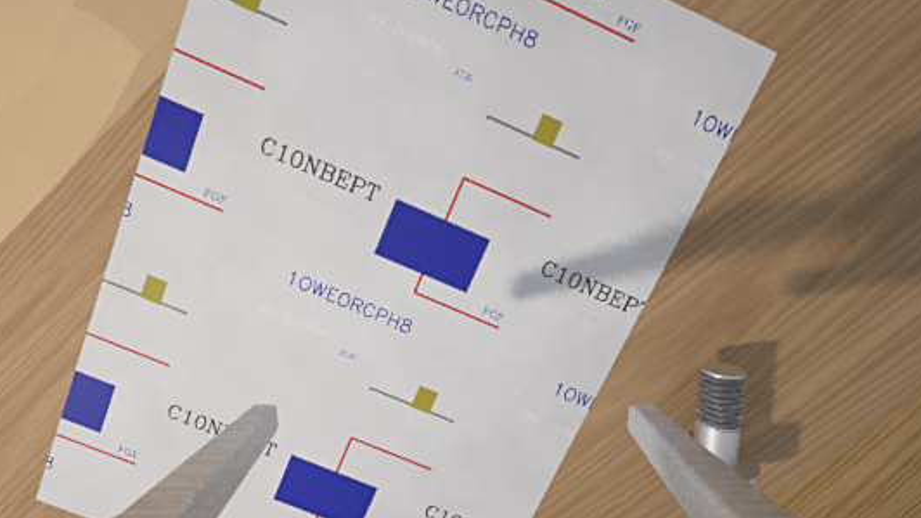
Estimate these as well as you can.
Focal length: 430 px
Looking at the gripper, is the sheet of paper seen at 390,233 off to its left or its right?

Left.

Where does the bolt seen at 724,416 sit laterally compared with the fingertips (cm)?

Roughly 10.4 centimeters right.

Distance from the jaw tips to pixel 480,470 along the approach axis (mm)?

65 millimeters forward.

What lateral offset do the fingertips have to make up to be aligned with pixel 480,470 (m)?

Approximately 0.013 meters right.

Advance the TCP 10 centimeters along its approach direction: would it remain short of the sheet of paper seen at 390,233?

No.

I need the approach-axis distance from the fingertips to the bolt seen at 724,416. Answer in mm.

I'd say 45 millimeters.

